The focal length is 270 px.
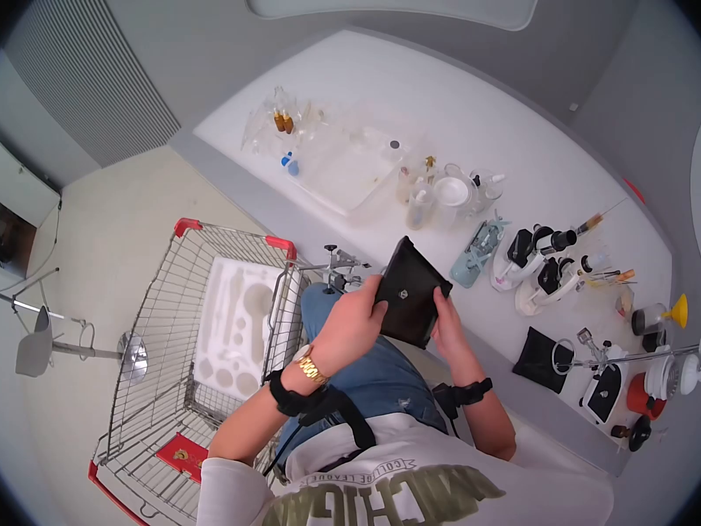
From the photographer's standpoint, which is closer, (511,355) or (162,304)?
(511,355)

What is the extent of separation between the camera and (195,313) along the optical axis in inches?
36.05

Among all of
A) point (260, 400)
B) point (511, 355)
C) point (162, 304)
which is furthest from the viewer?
point (162, 304)

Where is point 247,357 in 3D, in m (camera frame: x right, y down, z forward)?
(-0.325, 0.297, 0.774)

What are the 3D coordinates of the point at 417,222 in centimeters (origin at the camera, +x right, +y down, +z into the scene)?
(17.5, -10.6, 69.2)

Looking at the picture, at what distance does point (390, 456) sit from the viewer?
24.3 cm

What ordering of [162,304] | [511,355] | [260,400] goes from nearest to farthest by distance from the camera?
[260,400], [511,355], [162,304]

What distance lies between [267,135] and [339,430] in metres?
0.891

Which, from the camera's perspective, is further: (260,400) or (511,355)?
(511,355)

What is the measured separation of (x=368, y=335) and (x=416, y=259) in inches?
5.80

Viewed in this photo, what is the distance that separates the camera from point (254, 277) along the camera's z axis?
0.822 metres

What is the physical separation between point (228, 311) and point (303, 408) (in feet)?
1.969

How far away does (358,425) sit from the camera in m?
0.363

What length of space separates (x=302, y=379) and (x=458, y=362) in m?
0.281

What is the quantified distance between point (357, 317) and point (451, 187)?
1.441ft

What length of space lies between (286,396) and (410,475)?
0.168 metres

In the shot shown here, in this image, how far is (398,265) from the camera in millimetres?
374

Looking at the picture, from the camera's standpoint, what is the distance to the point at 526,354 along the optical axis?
61.0 cm

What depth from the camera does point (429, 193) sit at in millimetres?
579

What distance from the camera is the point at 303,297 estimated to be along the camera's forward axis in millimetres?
794

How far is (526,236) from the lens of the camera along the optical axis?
56.8 centimetres

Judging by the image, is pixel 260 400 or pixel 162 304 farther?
pixel 162 304

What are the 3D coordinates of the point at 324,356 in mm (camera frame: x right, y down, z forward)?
(-30, 106, 296)
